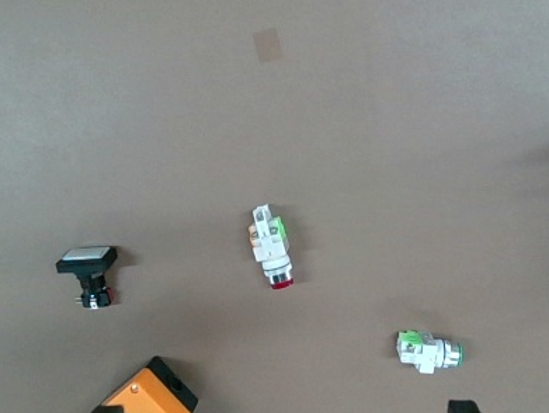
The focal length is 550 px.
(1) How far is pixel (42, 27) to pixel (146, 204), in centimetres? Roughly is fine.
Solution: I'd say 20 cm.
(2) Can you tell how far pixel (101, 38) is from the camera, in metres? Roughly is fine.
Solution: I'd say 0.55 m.
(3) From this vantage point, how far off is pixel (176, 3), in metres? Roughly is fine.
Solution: Close to 0.53 m.
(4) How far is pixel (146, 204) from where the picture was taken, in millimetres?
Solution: Estimated at 569 mm.
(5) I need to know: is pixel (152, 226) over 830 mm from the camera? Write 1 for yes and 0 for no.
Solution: 0
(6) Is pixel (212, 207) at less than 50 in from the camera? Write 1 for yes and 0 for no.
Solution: 1
